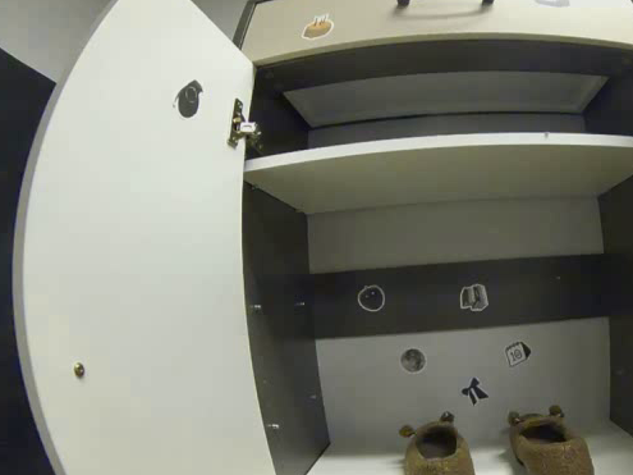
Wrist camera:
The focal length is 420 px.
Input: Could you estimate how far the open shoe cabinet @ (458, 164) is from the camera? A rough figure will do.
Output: about 18 in
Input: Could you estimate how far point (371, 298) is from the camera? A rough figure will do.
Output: about 26 in
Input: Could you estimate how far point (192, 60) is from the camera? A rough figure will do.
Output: about 14 in
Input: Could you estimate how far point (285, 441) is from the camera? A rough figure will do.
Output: about 19 in
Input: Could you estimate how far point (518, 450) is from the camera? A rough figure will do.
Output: about 15 in
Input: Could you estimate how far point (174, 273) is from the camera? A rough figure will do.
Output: about 13 in
